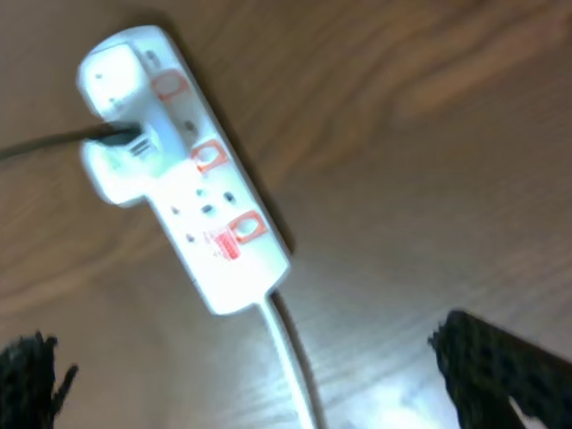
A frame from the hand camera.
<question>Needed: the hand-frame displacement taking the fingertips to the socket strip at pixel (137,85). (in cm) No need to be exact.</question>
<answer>It's 6 centimeters left, 4 centimeters up and 20 centimeters forward.</answer>
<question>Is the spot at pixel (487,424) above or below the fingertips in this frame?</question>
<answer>The spot at pixel (487,424) appears below the fingertips in the frame.</answer>
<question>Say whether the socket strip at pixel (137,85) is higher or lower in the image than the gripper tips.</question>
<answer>The socket strip at pixel (137,85) is higher in the image.</answer>
